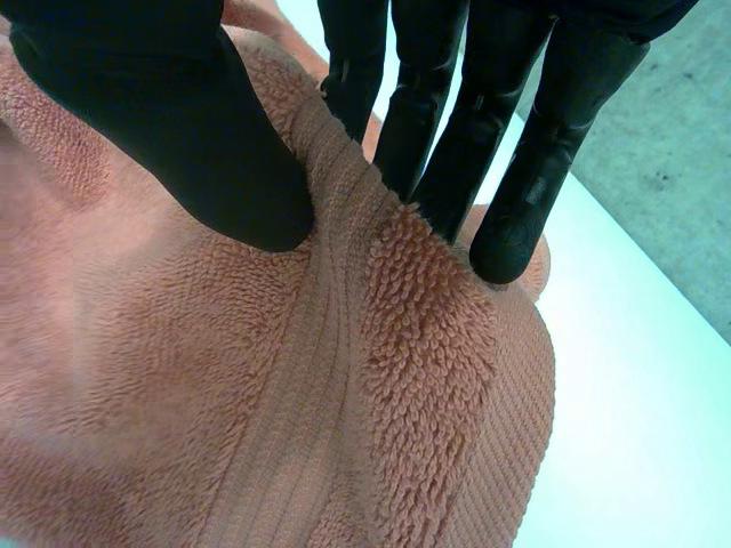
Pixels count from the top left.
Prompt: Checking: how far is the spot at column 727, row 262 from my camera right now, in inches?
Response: Maybe 21.2 inches.

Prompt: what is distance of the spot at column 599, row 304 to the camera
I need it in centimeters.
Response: Somewhere near 47.5 centimeters.

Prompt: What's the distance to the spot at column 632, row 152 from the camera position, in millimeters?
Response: It's 580 millimeters away.

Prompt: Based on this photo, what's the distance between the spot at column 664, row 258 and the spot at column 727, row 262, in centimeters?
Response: Roughly 6.4 centimeters in a straight line.

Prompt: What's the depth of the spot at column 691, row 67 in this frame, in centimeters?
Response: It's about 52.1 centimeters away.

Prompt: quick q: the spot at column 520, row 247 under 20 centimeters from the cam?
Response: yes

